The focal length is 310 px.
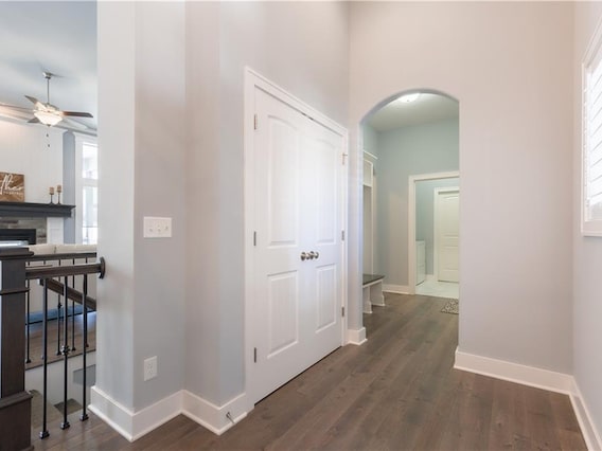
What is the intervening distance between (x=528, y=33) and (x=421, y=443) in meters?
2.86

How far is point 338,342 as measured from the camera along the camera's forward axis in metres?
2.92

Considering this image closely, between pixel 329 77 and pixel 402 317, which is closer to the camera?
pixel 329 77

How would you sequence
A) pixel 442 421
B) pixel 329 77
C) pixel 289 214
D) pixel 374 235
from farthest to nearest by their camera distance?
pixel 374 235, pixel 329 77, pixel 289 214, pixel 442 421

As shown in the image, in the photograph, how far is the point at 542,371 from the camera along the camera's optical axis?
2189 mm

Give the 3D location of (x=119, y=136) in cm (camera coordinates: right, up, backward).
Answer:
(-104, 51, -177)

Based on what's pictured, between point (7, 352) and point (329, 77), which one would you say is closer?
point (7, 352)

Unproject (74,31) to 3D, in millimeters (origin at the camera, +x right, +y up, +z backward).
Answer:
(-2682, 2308, -3678)

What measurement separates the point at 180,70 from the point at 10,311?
5.13ft

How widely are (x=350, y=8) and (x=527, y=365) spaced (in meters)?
3.56

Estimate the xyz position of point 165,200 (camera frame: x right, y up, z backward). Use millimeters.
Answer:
(-798, 148, -1826)

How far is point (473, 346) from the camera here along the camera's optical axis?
245 centimetres

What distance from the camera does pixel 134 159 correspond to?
5.52 feet

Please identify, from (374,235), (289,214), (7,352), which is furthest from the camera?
(374,235)

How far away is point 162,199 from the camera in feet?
5.94

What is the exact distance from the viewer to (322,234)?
269cm

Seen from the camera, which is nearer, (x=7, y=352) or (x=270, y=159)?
(x=7, y=352)

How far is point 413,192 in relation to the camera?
5.35m

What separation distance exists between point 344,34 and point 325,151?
130cm

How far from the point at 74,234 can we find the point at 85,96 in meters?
2.98

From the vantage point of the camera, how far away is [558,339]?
215cm

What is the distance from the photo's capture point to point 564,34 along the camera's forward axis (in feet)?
7.01

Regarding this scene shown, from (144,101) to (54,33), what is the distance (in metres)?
3.29
